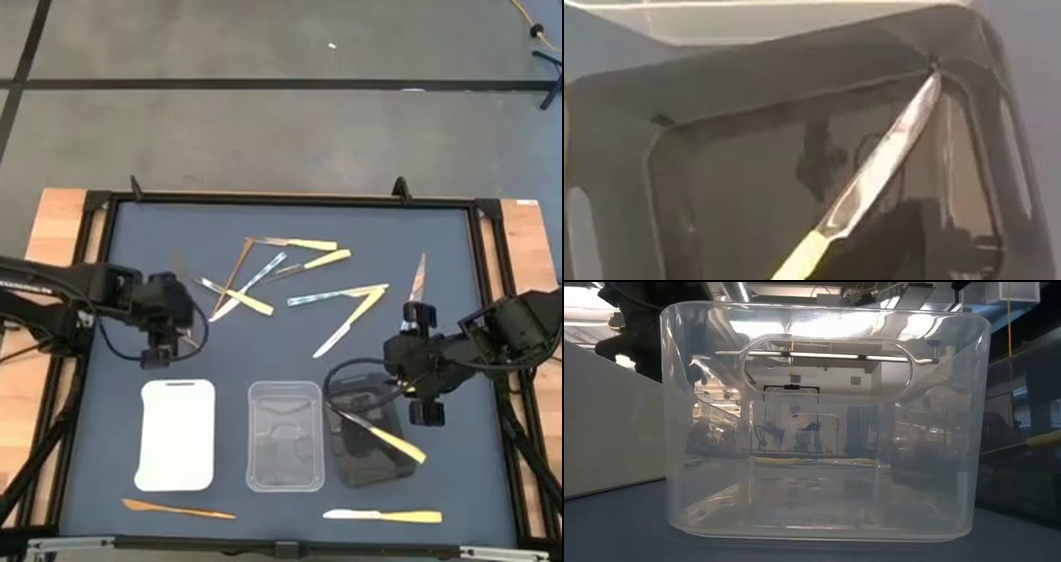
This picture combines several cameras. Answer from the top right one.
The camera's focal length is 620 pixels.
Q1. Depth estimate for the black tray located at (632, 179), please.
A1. 357 mm.

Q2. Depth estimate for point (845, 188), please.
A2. 330 mm.

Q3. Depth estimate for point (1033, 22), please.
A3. 339 mm.

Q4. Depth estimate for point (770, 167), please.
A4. 348 mm.

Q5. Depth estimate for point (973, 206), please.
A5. 329 mm.

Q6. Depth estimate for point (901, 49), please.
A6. 331 mm.

